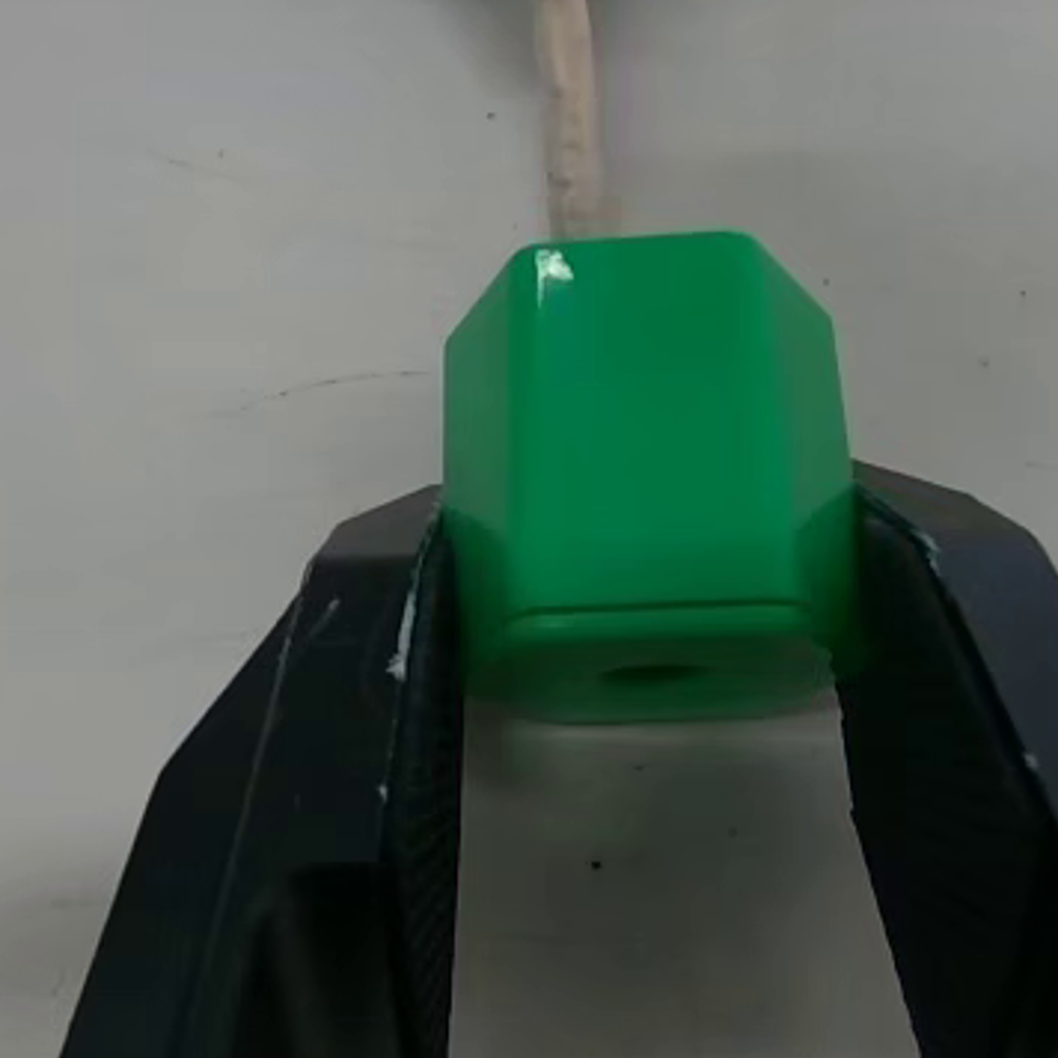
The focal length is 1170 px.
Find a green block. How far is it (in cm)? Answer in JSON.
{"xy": [649, 450], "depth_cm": 7.8}
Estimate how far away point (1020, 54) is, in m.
0.123
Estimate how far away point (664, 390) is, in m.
0.080
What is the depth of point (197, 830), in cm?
6.1
